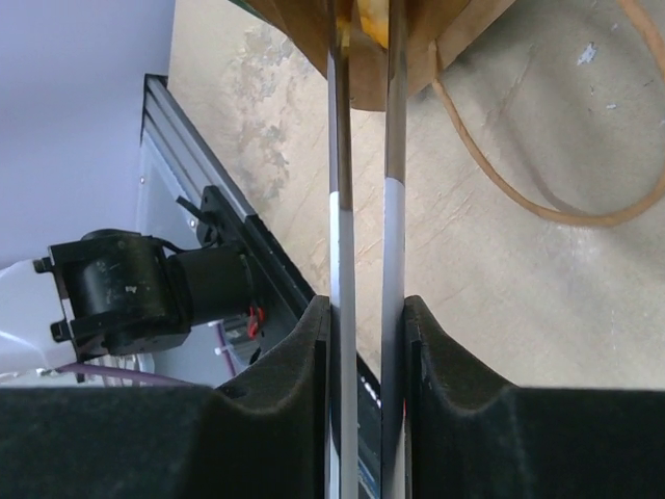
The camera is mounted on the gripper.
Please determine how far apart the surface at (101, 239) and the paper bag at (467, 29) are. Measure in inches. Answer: ~11 in
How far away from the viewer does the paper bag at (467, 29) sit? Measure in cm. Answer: ~18 cm
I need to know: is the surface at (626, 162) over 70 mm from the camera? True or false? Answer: True
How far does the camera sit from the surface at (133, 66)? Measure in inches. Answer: ~21 in
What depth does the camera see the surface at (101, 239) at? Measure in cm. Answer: ~33 cm
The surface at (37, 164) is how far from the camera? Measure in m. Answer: ~0.56 m
